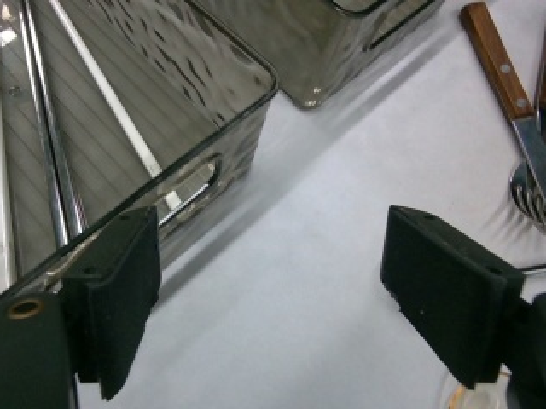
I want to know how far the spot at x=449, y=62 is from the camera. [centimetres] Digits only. 27.0
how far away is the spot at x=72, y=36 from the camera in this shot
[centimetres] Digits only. 21.8
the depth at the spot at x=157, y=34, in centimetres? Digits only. 19.6
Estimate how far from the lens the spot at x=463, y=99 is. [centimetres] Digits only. 26.0
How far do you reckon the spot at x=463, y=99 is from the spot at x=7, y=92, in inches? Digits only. 11.4
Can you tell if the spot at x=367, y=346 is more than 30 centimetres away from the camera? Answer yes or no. No
